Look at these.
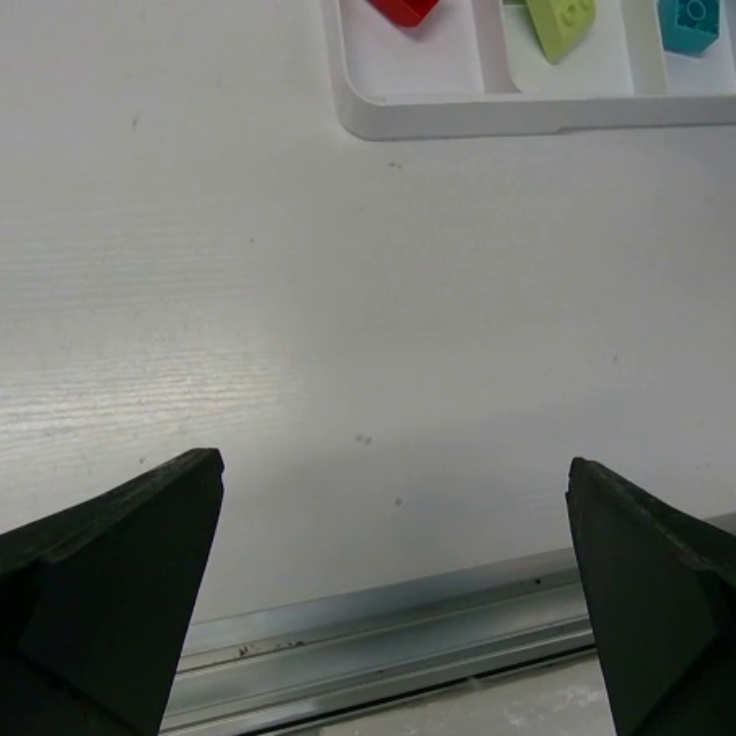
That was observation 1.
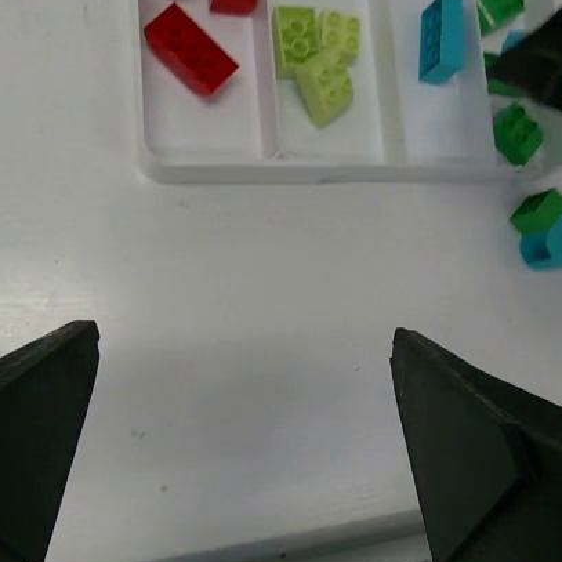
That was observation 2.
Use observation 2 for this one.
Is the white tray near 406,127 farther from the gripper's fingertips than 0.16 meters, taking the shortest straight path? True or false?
true
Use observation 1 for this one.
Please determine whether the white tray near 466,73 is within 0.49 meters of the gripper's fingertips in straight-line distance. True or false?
true
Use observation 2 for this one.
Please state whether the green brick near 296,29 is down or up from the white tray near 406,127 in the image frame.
up
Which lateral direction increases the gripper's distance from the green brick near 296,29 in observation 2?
left
